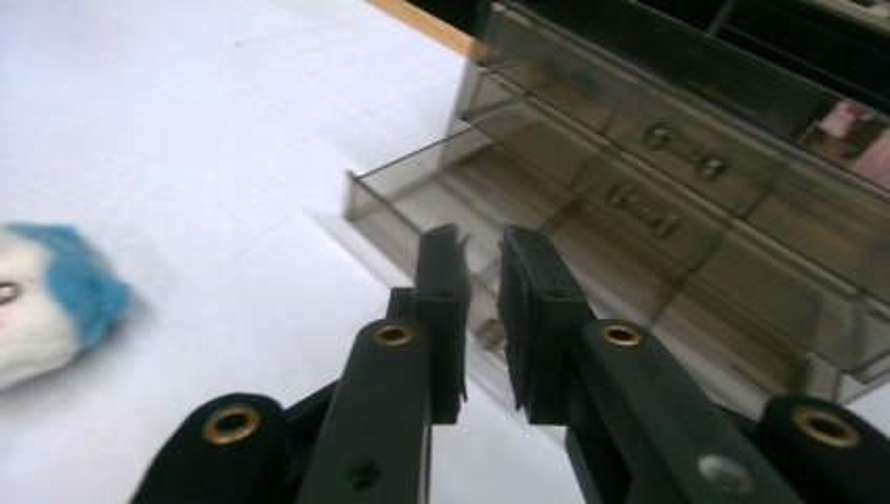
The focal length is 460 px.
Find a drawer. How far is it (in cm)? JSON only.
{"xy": [706, 152], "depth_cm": 19.0}
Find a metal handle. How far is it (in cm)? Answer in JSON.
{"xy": [660, 139], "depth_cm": 19.9}
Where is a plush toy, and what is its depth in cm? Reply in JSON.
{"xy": [64, 297], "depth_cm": 14.4}
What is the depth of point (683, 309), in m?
0.225
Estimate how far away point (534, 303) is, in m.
0.079
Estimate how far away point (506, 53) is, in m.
0.229
